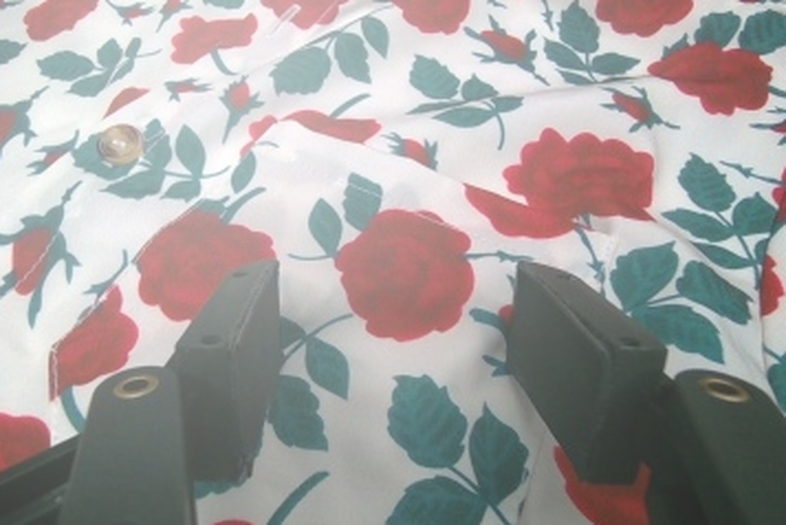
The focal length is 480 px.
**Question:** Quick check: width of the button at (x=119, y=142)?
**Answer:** 0.5 inches wide.

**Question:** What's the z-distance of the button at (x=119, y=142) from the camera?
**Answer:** I'd say 5.3 inches.

